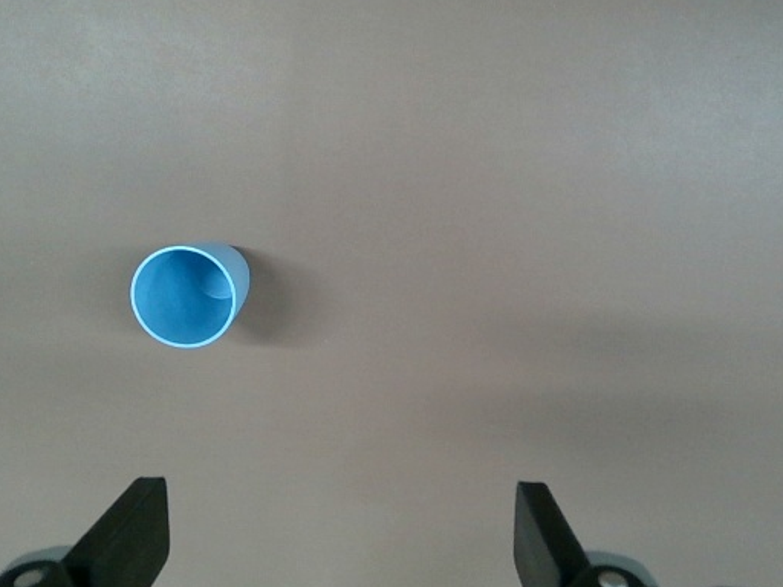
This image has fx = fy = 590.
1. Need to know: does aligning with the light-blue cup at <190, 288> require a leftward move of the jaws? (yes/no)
Yes.
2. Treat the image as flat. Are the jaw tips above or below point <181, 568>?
Above.
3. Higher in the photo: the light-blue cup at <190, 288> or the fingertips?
The light-blue cup at <190, 288>.
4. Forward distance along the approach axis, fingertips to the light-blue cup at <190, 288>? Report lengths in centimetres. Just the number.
37.4
